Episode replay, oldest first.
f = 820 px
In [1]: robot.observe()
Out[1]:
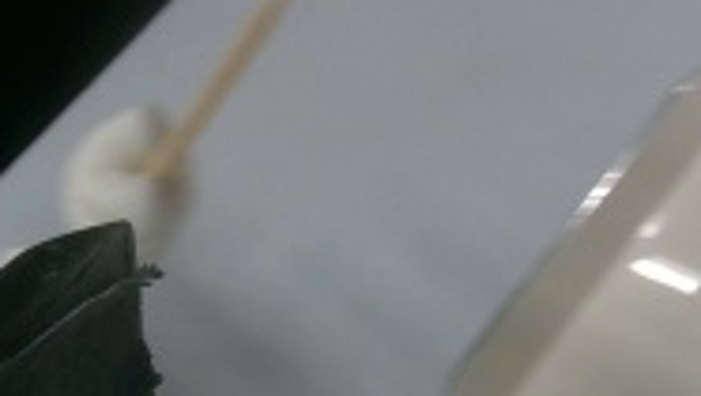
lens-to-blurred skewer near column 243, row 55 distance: 40.0 cm
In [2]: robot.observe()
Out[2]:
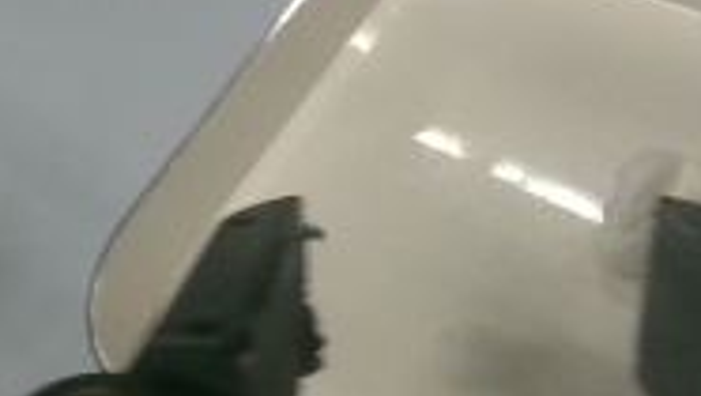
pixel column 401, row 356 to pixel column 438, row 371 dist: 0.9 cm
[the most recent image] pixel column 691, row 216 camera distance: 9.5 cm
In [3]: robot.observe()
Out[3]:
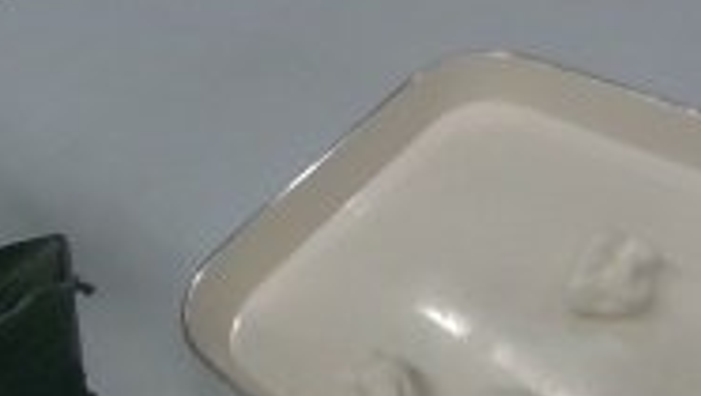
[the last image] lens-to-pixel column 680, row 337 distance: 21.1 cm
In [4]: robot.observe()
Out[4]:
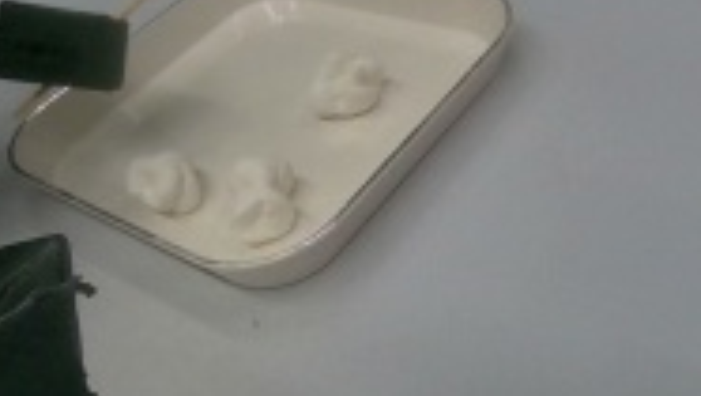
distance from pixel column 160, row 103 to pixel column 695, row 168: 20.4 cm
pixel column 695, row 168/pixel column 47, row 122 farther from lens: pixel column 47, row 122
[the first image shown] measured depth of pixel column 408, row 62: 32.9 cm
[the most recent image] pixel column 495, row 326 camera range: 21.5 cm
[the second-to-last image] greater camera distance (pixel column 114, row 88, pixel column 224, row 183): pixel column 114, row 88
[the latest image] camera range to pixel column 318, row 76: 31.1 cm
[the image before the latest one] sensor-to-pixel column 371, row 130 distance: 28.6 cm
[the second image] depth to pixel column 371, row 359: 17.5 cm
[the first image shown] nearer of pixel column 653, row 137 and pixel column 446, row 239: pixel column 653, row 137
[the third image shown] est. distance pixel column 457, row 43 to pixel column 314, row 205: 10.3 cm
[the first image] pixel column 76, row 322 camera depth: 7.7 cm
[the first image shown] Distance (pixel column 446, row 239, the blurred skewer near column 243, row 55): 18.0 cm
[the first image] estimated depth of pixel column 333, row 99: 34.1 cm
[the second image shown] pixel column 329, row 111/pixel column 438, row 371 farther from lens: pixel column 329, row 111
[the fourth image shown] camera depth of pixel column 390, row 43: 32.2 cm
